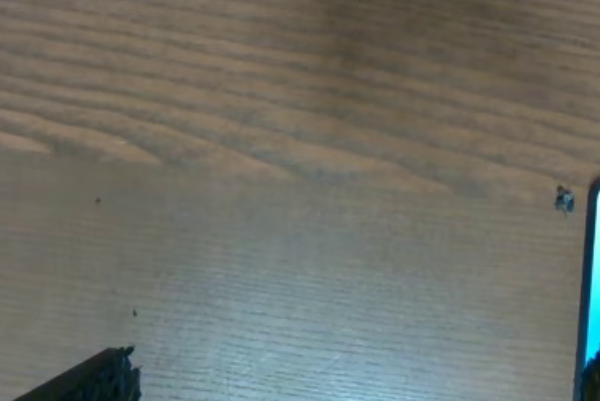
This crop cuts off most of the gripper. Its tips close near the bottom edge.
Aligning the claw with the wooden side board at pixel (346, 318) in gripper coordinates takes 0.8 cm left and 11.4 cm down.
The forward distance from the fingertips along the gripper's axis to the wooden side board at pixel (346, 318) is 15.9 cm.
